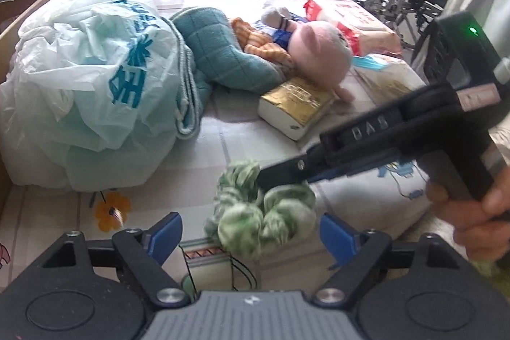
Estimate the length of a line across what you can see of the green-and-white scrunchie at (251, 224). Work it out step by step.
True size ≈ 4.7 cm
Edge pixels: (243, 257), (273, 188)
Apparent size = √((273 − 243)² + (257 − 188)²) = 75 px
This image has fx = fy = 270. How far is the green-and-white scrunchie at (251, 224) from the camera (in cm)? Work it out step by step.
Depth = focal length × true size / apparent size = 270 × 4.7 / 75 = 16.9 cm
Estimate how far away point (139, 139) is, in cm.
19.3
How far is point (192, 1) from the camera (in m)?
0.467
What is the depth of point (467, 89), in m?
0.115
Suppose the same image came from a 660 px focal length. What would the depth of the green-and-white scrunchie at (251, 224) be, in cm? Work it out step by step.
Depth = focal length × true size / apparent size = 660 × 4.7 / 75 = 41.4 cm
